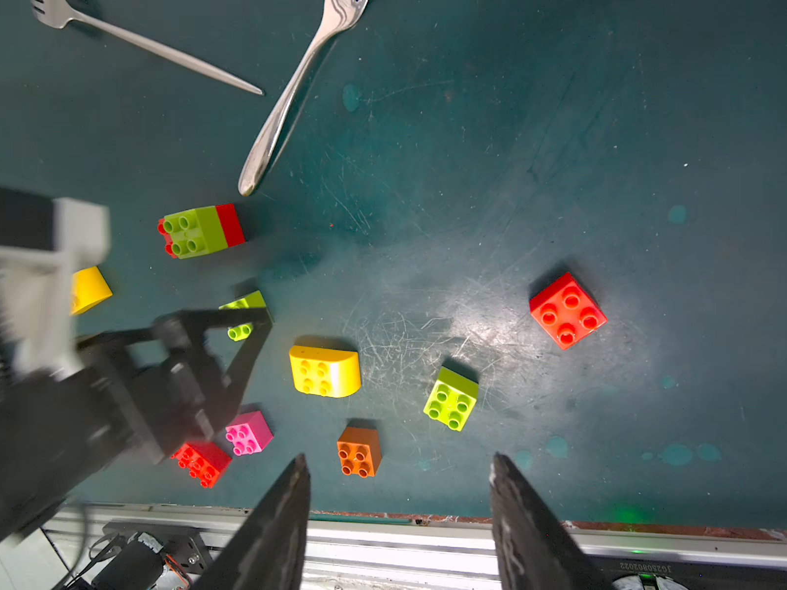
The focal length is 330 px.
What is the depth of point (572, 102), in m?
0.184
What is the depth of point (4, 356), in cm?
14.4
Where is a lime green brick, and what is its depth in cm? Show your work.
Position in the image: (454, 396)
Opposite edges: (440, 422), (462, 376)
Span in pixels = √((462 − 440)² + (422 − 376)²) = 51 px
Real span ≈ 3.6 cm
Distance from the camera = focal length × real span ÷ span in pixels = 330 × 3.6 ÷ 51 = 23.3 cm
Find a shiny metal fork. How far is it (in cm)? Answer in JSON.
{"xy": [267, 138], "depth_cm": 24.4}
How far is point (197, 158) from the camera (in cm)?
27.0
